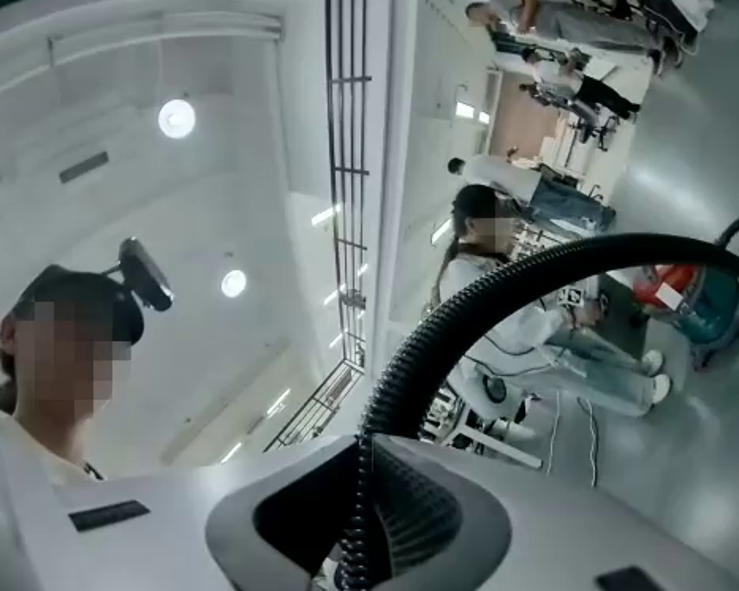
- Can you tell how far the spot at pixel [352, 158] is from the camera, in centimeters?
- 344.5 cm
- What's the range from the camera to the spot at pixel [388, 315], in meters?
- 4.640 m
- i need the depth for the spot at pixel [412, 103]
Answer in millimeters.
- 2452 mm
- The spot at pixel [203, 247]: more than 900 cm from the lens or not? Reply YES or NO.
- NO
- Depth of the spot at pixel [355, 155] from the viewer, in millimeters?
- 3396 mm
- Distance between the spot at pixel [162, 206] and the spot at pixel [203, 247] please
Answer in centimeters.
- 114.6 cm
